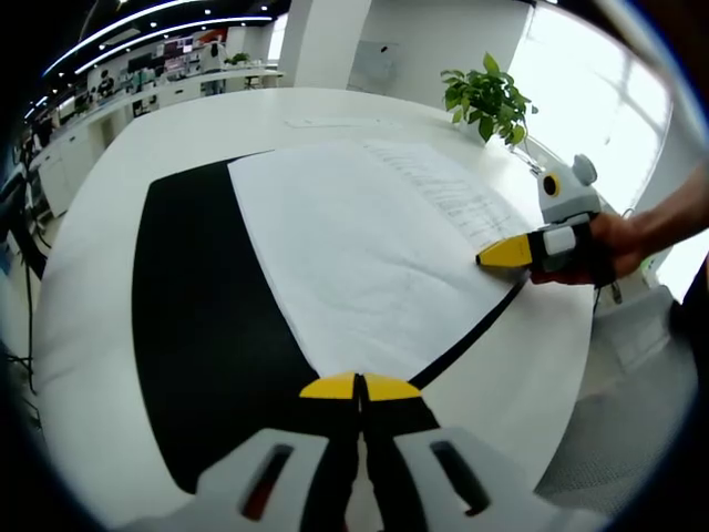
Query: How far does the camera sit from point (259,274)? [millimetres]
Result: 155 millimetres
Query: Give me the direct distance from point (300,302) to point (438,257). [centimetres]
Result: 12.1 centimetres
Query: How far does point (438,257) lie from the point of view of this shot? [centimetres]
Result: 19.4 centimetres
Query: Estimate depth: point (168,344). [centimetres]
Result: 10.5 centimetres
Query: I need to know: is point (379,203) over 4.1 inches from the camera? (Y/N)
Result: Y
